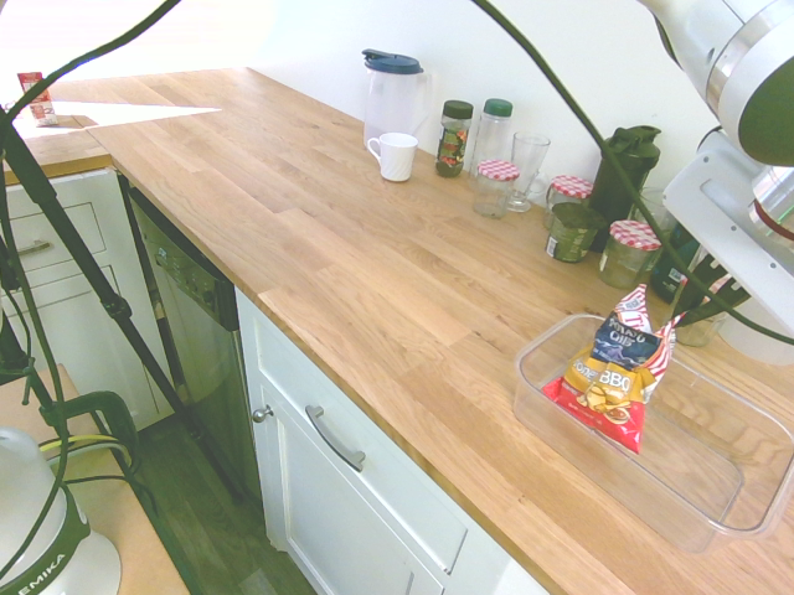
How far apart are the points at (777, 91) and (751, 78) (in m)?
0.018
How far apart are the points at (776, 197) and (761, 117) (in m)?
0.117
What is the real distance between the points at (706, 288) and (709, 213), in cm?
7.4
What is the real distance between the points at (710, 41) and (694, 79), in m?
0.031
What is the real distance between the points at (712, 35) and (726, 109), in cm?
5.4
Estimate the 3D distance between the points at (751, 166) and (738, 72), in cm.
16.0
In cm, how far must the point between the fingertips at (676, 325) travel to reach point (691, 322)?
3.1
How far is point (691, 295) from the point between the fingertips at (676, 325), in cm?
4.9
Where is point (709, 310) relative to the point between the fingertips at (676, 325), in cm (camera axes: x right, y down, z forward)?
0.2, -1.8, -5.1
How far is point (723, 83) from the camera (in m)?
0.299
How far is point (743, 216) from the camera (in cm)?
41.4
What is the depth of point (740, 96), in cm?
28.5
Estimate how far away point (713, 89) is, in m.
0.310
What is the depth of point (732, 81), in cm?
29.1
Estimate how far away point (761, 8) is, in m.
0.283
